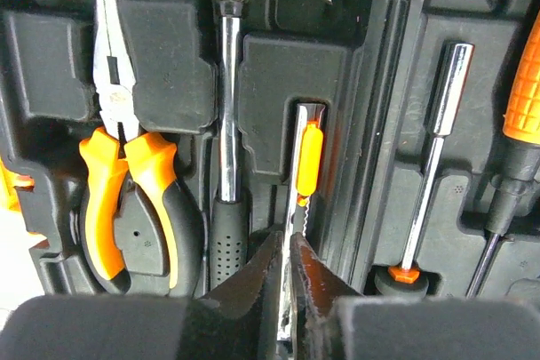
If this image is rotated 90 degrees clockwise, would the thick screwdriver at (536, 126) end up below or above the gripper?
Below.
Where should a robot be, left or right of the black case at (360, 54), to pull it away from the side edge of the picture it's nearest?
Left.
